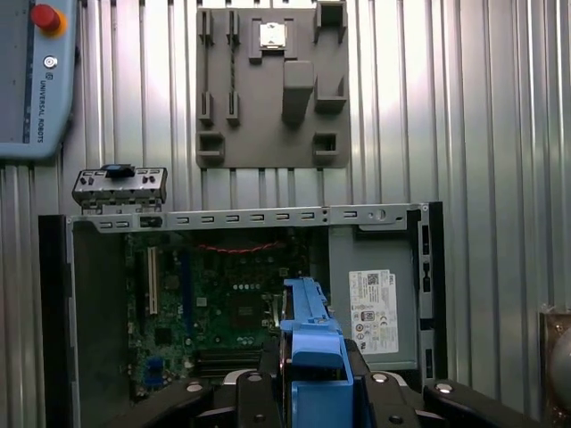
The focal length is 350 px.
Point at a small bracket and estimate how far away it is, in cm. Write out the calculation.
Pixel: (119, 185)
Edge pixels: (72, 189), (165, 189)
Span in pixels = 165 - 72 = 93 px
True span ≈ 9.3 cm
Depth = focal length · true span / span in pixels = 350 · 9.3 / 93 = 35.0 cm
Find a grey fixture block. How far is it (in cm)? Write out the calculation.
Pixel: (272, 86)
Edge pixels: (196, 84), (348, 84)
Span in pixels = 348 - 196 = 152 px
True span ≈ 20.0 cm
Depth = focal length · true span / span in pixels = 350 · 20.0 / 152 = 46.1 cm
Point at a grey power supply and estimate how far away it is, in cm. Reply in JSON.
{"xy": [370, 285], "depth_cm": 32.7}
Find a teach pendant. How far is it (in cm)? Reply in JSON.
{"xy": [40, 79], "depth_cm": 44.8}
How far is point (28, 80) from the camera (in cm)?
45.0
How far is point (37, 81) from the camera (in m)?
0.45
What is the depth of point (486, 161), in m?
0.49
